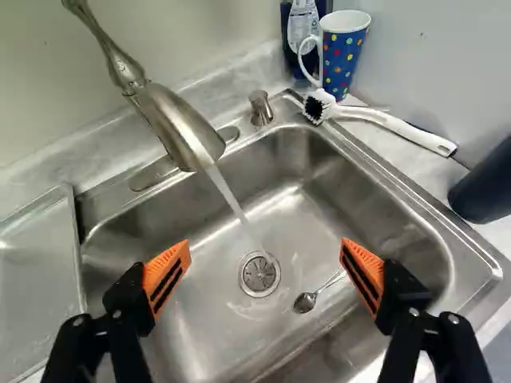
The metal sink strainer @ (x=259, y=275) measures 4.1 inches across.
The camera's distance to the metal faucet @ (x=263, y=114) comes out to 16.9 inches.
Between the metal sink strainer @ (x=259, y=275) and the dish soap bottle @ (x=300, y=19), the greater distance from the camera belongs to the metal sink strainer.
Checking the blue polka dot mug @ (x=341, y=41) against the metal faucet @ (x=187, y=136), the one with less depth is the metal faucet.
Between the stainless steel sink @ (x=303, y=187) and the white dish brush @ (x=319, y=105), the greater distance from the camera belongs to the stainless steel sink.
